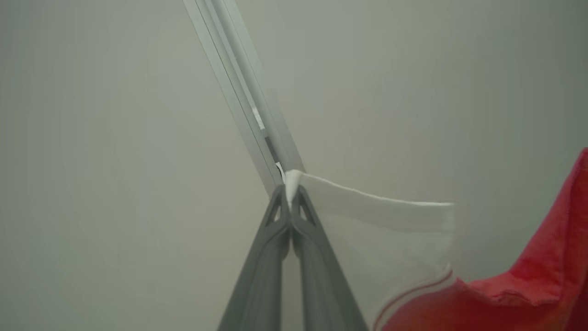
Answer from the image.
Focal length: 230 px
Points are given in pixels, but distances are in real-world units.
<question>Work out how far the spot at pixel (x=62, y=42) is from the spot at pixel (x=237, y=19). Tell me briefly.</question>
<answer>225 mm or so.</answer>
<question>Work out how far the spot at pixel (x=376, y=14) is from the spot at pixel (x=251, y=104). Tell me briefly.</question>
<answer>272 mm or so.</answer>
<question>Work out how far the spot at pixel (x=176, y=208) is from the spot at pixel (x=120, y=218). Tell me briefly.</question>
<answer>68 mm or so.</answer>
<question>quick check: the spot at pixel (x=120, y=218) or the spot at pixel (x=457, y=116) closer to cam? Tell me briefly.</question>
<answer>That would be the spot at pixel (x=120, y=218).</answer>
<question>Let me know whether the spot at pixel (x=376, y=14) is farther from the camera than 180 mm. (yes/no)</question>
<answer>Yes.</answer>
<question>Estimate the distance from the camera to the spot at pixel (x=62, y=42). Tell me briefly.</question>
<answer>I'd say 264 mm.</answer>
